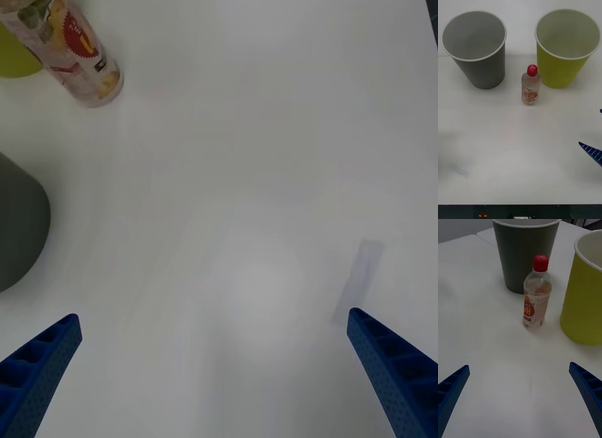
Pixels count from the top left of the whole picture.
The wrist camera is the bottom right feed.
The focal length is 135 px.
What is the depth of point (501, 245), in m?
0.386
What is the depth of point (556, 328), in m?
0.420
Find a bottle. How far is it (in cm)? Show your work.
Pixel: (535, 301)
Edges: (524, 291), (550, 292)
Size in the image = √((550 − 524)² + (292 − 291)²) = 26 px
Physical size ≈ 5.9 cm
Distance from the camera = focal length × physical size / size in the image = 135 × 5.9 / 26 = 30.6 cm
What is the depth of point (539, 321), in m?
0.386
